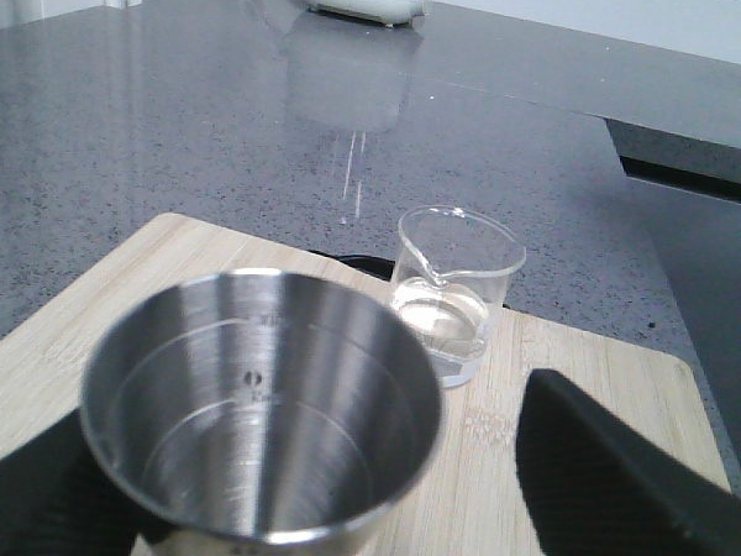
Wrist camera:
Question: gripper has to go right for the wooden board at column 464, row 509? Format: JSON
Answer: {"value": true}

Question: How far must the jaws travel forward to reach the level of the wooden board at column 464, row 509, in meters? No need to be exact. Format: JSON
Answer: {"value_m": 0.06}

